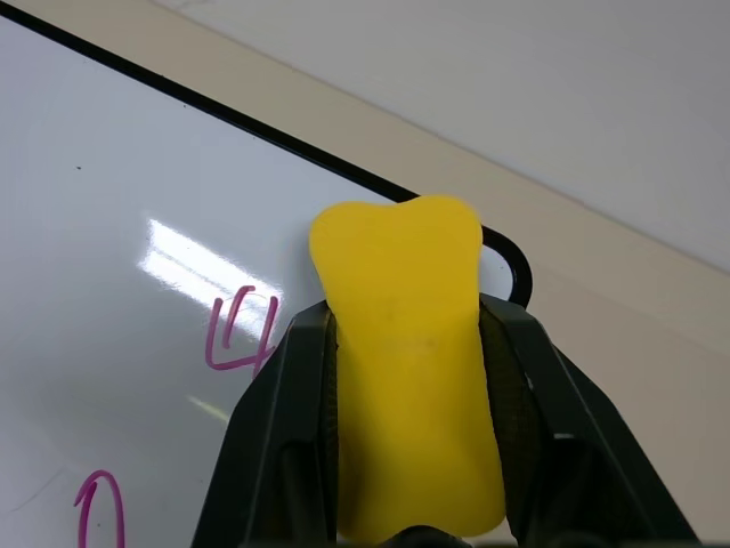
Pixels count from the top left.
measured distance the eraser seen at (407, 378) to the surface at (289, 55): 0.110 meters
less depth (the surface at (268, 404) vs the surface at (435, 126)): The surface at (268, 404)
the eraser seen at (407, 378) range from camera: 0.088 meters
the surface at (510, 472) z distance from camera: 0.075 meters
